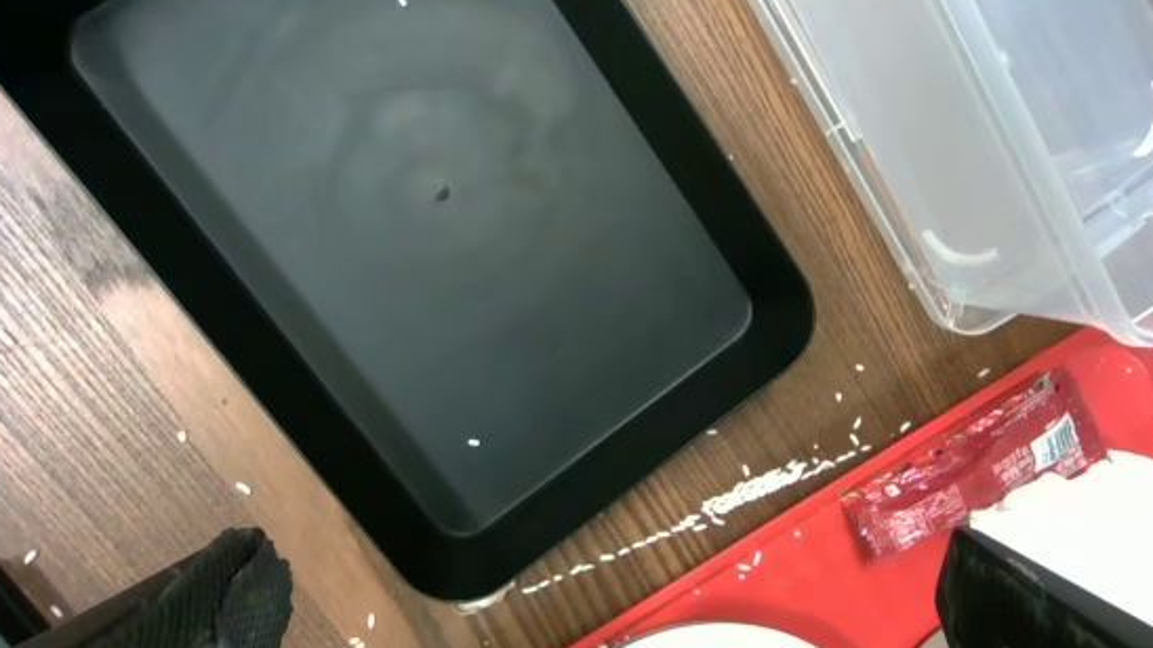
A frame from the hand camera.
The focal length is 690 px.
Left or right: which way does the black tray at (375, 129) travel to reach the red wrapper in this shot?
Right.

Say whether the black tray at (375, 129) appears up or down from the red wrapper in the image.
Up.

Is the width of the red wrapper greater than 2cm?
Yes.

